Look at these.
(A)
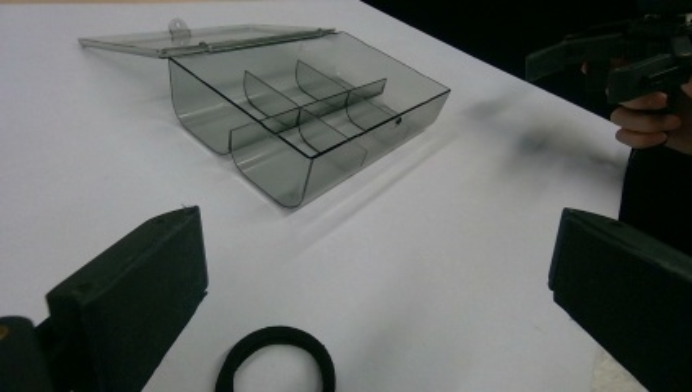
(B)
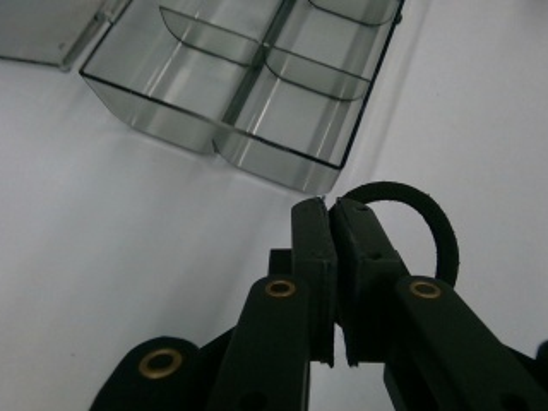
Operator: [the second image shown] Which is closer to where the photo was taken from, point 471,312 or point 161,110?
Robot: point 471,312
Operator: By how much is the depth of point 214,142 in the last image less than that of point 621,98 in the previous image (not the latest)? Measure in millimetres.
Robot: 68 mm
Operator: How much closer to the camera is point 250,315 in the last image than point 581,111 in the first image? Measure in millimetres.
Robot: 433 mm
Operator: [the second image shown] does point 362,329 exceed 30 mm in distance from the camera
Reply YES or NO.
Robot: YES
